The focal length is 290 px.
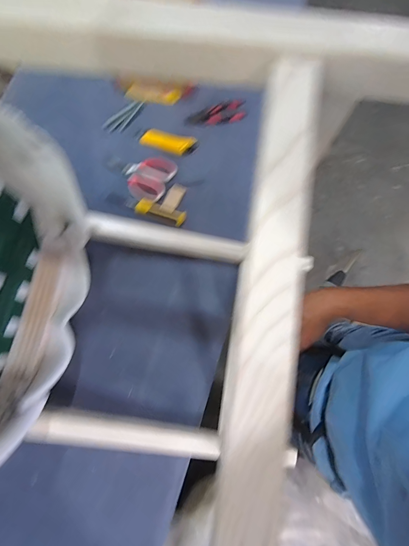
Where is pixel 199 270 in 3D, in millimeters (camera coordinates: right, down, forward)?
(-12, -6, 656)

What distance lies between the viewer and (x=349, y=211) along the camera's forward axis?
56.73 inches

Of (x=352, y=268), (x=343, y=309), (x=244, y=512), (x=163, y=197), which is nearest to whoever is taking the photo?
(x=244, y=512)

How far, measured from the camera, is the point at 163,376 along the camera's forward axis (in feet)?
2.010

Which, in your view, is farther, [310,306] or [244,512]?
[310,306]

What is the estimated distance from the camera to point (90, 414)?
1.811ft

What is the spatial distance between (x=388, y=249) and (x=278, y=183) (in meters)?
1.503

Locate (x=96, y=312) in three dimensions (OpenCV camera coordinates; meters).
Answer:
(-0.230, 0.084, 0.610)

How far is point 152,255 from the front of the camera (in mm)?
646

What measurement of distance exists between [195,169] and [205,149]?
0.060 metres

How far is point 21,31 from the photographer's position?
0.206 metres

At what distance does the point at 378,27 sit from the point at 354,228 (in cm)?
139.0

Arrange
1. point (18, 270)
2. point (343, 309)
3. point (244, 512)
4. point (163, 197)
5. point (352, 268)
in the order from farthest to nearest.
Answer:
1. point (352, 268)
2. point (163, 197)
3. point (18, 270)
4. point (343, 309)
5. point (244, 512)

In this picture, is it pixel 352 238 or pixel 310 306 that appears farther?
pixel 352 238

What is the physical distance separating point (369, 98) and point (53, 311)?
0.596m

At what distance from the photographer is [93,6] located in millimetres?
198

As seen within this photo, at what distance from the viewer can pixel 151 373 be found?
2.004ft

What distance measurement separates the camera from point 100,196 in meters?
0.724

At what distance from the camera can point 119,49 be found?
213 mm

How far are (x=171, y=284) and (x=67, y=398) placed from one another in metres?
0.301

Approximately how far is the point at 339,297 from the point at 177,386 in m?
0.385

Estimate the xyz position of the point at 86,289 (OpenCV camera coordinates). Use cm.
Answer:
(-24.3, 3.3, 59.0)

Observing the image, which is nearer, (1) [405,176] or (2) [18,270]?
(2) [18,270]
